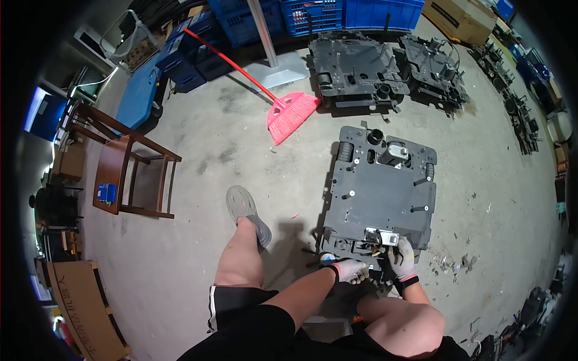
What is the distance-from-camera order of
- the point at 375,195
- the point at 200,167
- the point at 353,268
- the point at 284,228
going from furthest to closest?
the point at 200,167 → the point at 284,228 → the point at 375,195 → the point at 353,268

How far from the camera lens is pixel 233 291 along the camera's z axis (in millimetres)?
306

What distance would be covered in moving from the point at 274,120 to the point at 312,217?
48.2 centimetres

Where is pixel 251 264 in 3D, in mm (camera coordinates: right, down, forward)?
(-119, 177, 421)

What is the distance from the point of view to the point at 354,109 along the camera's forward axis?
822 millimetres

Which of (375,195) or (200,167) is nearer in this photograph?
(375,195)

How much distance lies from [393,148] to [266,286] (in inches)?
29.96

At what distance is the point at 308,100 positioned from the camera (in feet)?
2.68

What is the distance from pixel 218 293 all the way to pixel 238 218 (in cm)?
43.9

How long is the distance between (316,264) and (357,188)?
380mm

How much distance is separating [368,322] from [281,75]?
3.710 feet

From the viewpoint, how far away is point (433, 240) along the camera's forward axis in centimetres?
70.7

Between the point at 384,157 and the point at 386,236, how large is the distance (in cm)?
29.0

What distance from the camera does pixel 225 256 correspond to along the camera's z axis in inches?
17.02

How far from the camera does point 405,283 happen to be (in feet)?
1.46

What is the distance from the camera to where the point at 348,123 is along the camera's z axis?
2.736 ft

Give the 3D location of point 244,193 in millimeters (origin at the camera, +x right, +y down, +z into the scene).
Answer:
(-241, 5, 774)

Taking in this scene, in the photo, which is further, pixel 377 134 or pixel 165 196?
pixel 165 196

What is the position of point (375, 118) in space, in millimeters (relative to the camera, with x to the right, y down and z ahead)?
(375, -369, 818)

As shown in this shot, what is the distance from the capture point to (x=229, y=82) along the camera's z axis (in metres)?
0.94

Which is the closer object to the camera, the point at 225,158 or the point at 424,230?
the point at 424,230

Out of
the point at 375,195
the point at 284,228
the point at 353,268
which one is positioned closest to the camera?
the point at 353,268

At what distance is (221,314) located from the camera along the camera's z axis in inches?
10.96
